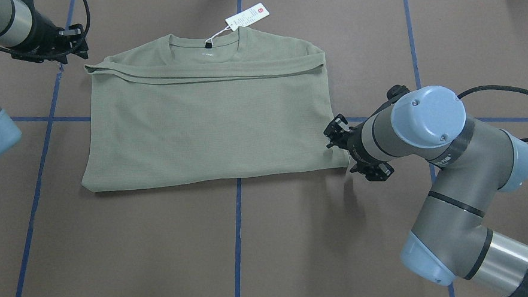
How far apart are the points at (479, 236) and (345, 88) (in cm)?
48.1
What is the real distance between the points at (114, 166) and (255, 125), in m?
0.30
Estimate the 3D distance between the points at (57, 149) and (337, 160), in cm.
57.7
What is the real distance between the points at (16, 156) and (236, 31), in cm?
54.8
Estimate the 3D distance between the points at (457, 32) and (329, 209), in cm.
54.0
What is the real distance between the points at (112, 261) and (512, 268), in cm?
64.6
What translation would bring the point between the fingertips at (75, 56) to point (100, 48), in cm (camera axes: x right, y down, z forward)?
-0.2, -5.6, 14.2
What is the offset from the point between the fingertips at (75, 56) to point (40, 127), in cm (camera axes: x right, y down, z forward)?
-10.4, 13.0, 7.3
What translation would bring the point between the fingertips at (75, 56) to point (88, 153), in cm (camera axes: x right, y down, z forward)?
1.0, 18.7, 4.3
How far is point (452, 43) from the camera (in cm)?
97.6
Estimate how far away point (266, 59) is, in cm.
94.6
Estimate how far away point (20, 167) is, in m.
0.85
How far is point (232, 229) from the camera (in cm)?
81.6
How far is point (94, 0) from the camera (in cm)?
99.9
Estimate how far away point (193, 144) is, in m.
0.87
